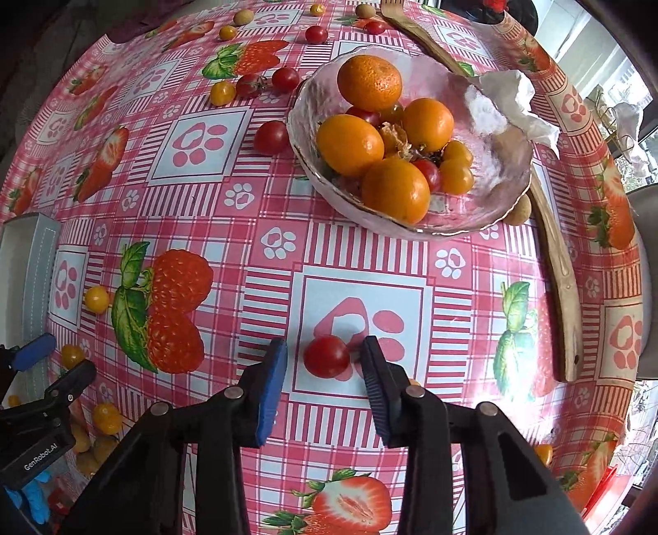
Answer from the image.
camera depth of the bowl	108 millimeters
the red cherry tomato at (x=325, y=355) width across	21 millimeters
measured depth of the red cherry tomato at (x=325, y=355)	110 millimeters
